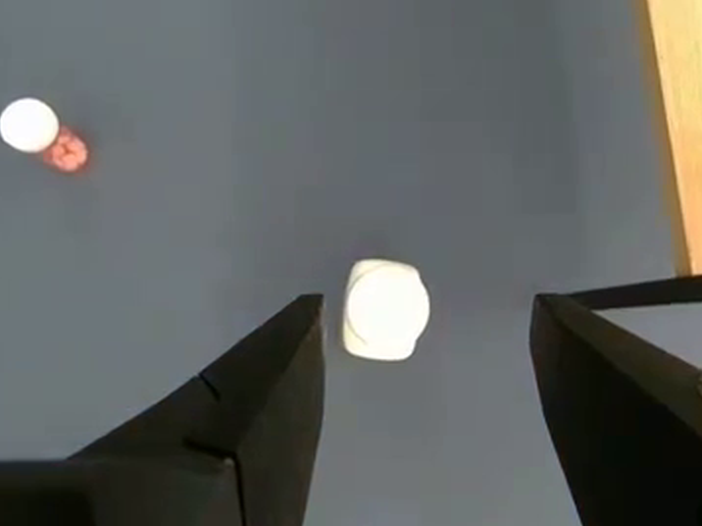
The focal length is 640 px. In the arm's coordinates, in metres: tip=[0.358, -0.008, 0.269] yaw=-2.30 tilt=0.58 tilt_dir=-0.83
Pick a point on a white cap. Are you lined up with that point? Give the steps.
White cap: pixel (28, 124)
Where the gripper would land: (377, 351)
Error right in the image ≈ -0.174 m
Error up in the image ≈ 0.110 m
Image right, in the arm's axes = (cos(yaw), sin(yaw)) = (cos(-2.30), sin(-2.30)) = (-0.666, -0.746)
Image up, in the arm's axes = (-sin(yaw), cos(yaw)) = (0.746, -0.666)
Move = error right · image right + error up · image up = -0.174 · (-0.666, -0.746) + 0.110 · (0.746, -0.666) = (0.198, 0.057) m
Goal = tip + move = (0.358, -0.008) + (0.198, 0.057) = (0.556, 0.049) m
Distance to move = √(0.198² + 0.057²) = 0.206 m
Lined up (within 0.02 m)? 0.206 ≥ 0.02, so no
